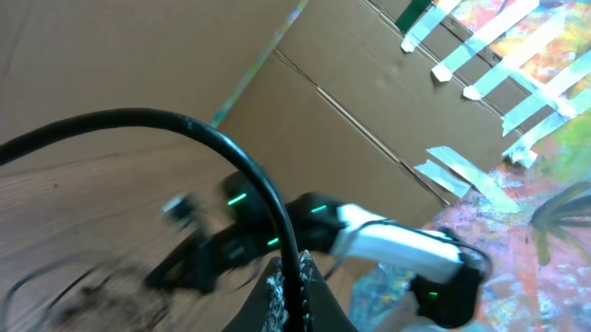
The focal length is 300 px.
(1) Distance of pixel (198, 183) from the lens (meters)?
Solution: 0.95 m
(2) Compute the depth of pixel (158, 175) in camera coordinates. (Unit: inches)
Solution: 34 in
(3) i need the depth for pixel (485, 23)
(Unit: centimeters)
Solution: 88 cm
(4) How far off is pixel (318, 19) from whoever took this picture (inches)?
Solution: 40 in
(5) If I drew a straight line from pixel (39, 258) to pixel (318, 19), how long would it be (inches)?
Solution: 38 in
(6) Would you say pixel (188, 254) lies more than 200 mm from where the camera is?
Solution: yes
